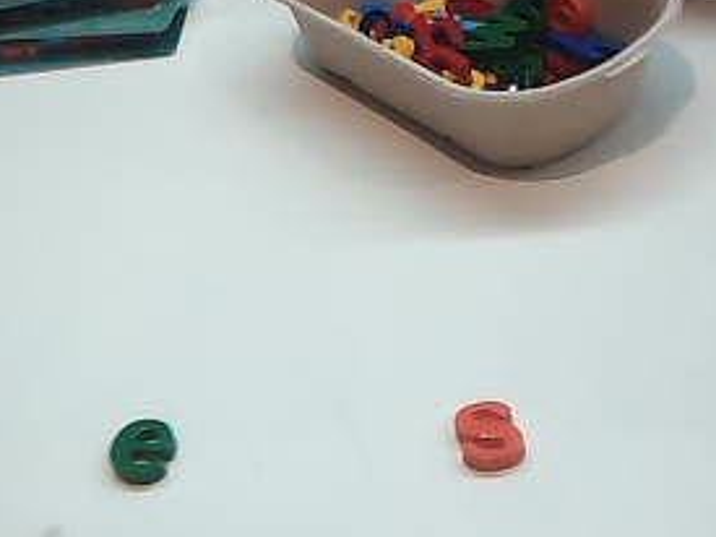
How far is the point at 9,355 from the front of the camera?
456 millimetres

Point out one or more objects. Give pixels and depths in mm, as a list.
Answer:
- beige tray [602,82]: 459 mm
- green letter [147,447]: 404 mm
- red letter [490,431]: 393 mm

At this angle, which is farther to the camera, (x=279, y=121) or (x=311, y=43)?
(x=311, y=43)

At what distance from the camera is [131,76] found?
0.597 metres

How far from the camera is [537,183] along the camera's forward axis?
0.489 m

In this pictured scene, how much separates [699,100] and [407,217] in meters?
0.135

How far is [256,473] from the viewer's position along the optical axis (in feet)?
1.308

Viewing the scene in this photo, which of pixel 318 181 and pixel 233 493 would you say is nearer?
pixel 233 493

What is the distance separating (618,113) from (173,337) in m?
0.200

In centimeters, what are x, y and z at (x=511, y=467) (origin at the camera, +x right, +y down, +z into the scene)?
(4.7, 6.1, 38.8)

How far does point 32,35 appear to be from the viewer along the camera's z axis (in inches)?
24.39

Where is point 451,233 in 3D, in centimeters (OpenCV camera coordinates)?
(3.6, -1.4, 47.3)

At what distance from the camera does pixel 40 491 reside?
404mm

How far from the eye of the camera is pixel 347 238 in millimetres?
479

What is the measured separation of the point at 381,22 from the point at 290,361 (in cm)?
20.4

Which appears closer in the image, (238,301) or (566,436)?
(566,436)

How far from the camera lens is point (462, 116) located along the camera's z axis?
47.7 centimetres

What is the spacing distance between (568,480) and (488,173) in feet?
0.508
